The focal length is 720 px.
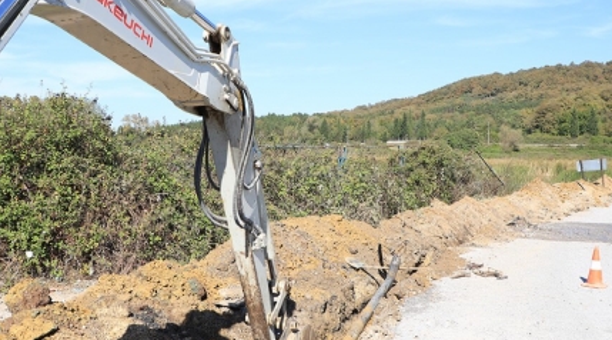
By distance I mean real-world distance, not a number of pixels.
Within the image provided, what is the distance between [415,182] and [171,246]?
11008 millimetres

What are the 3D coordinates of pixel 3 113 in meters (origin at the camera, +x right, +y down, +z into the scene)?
(-4.72, -0.88, 11.13)

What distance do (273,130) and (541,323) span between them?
43.5 ft

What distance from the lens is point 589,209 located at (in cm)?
2566

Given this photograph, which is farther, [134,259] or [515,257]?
[515,257]

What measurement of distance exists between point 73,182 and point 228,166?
637cm

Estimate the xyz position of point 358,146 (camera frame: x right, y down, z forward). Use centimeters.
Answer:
(147, -65, 2000)

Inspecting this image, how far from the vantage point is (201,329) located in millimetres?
6973

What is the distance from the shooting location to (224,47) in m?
5.49

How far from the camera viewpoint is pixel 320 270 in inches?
378

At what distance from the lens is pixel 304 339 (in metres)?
6.61

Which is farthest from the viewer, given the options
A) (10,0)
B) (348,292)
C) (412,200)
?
(412,200)

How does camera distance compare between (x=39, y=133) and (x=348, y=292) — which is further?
(x=39, y=133)

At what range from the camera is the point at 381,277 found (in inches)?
430

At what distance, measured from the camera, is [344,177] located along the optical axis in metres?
17.2

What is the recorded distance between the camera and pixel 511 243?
53.6 feet

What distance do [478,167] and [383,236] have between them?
1331 cm

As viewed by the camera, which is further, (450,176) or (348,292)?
(450,176)

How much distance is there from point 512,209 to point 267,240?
1618cm

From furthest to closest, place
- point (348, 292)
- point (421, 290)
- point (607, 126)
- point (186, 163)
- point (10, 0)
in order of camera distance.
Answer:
point (607, 126) → point (186, 163) → point (421, 290) → point (348, 292) → point (10, 0)

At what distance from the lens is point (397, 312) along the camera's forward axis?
9549 millimetres

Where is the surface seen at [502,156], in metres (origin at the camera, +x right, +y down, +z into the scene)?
(13.89, -0.95, 50.90)

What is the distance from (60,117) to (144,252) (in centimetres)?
253
